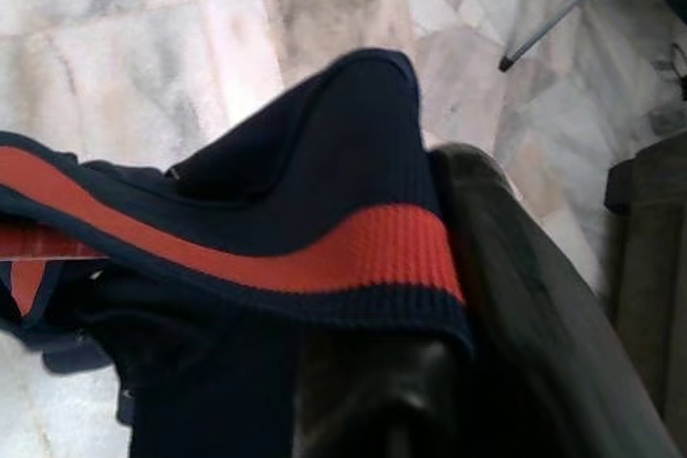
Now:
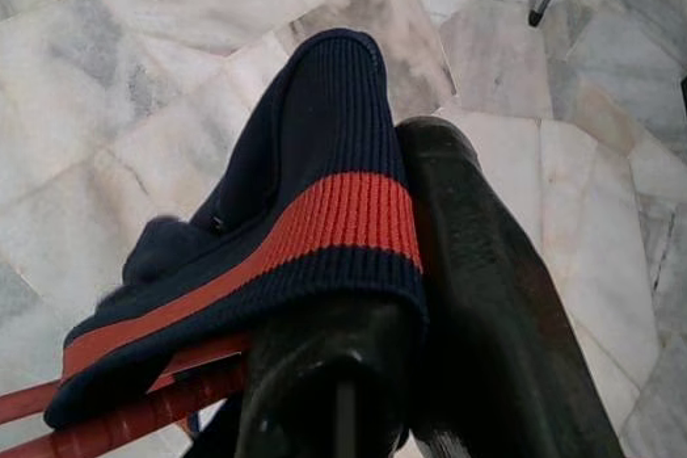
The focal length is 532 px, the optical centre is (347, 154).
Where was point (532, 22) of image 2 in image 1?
[502, 67]
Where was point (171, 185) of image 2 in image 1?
[102, 93]
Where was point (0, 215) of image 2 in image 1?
out of view
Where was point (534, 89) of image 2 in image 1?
[482, 129]
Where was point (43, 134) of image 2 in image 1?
out of view
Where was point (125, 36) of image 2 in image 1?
out of view
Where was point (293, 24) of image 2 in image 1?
out of view
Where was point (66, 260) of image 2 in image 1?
out of view
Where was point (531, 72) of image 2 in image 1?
[485, 112]
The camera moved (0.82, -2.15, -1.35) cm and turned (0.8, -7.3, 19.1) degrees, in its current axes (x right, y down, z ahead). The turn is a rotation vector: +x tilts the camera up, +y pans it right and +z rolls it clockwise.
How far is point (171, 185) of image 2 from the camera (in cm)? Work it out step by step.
Same point in image 1: (102, 93)
Lens distortion: small
Without the rotation = (102, 93) rotated by (-0.8, 7.3, -19.1) degrees = (174, 172)
Parallax in y = 172 - 185 = -13 px
Pixels from centre = 172 - 154 = 18 px
Depth = (focal length · move down - pixels from centre · move ahead) / parallax = (532 · (-2.15) - 18 · (-1.35)) / (-13) = (-1143.8 - (-24.3)) / (-13) = -1119.5 / (-13) = 86.1 cm
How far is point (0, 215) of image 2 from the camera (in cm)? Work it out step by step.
Same point in image 1: out of view, so can't triangulate
Depth ≈ 77.0 cm
